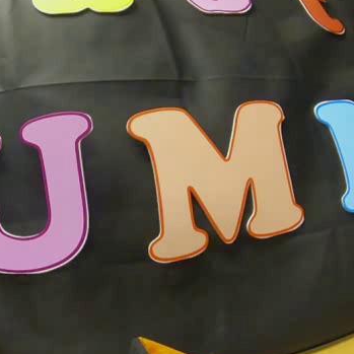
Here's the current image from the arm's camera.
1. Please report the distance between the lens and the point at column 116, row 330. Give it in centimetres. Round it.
56 cm
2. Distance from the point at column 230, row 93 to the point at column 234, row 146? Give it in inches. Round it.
6 in
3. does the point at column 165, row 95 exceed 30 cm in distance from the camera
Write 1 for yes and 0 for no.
1
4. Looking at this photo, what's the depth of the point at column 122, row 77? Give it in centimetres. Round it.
66 cm
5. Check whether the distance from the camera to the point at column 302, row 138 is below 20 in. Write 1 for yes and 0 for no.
0
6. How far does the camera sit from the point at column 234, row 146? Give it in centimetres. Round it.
69 cm
